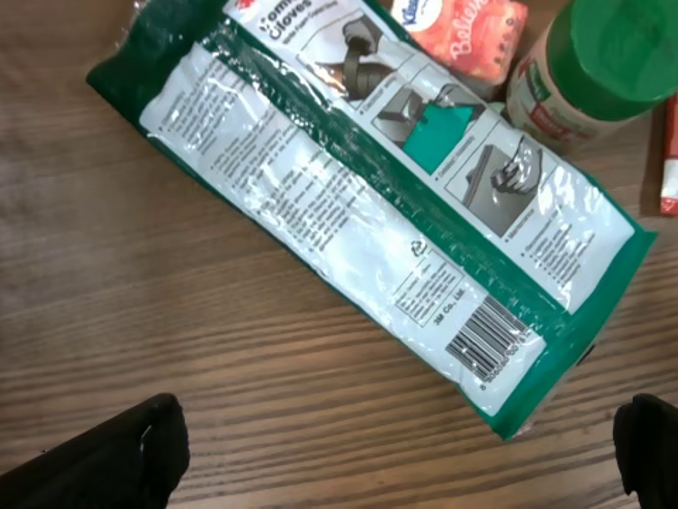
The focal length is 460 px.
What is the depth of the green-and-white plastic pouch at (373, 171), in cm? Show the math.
Real size ≈ 12.0 cm
Edges: (300, 259), (453, 78)
Apparent size = √((453 - 300)² + (259 - 78)²) = 237 px
Depth = focal length · real size / apparent size = 460 · 12.0 / 237 = 23.3 cm
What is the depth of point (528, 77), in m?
0.238
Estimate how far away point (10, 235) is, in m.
0.238
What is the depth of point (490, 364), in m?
0.238
